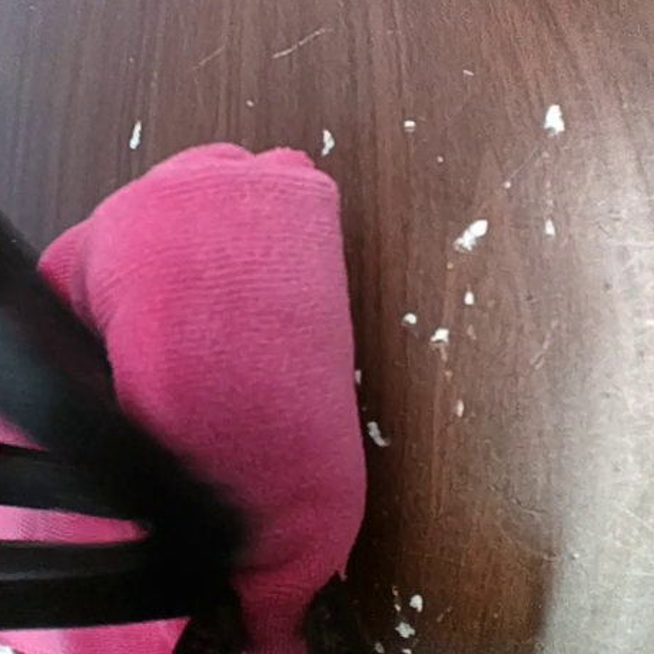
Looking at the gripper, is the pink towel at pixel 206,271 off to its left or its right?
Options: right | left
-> left
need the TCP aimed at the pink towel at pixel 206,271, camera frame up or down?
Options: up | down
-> up
